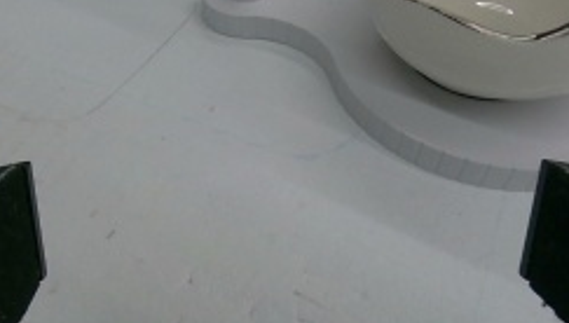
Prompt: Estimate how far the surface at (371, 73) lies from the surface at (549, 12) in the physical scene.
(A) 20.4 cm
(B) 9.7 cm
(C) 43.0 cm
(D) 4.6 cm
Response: B

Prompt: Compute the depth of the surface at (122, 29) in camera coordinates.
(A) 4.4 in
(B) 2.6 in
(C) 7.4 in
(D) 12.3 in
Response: D

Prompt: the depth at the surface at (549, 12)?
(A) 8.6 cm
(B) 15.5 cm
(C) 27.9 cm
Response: C

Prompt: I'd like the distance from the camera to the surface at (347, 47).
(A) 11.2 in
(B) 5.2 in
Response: A

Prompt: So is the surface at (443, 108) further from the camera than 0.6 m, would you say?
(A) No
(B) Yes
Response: A

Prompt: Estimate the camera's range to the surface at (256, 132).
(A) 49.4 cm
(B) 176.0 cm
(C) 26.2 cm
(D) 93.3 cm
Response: C

